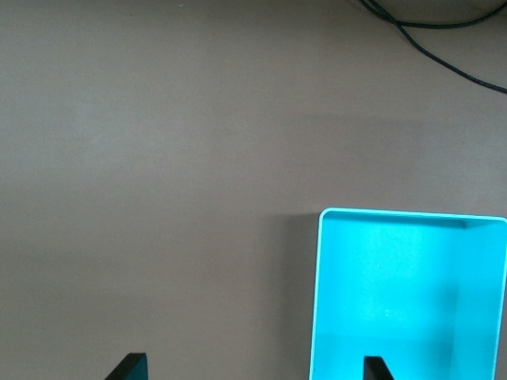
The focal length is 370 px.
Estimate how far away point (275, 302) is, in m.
0.554
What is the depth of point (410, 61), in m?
0.513
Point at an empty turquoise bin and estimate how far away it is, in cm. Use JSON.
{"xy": [408, 313], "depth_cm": 55.5}
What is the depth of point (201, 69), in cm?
51.5
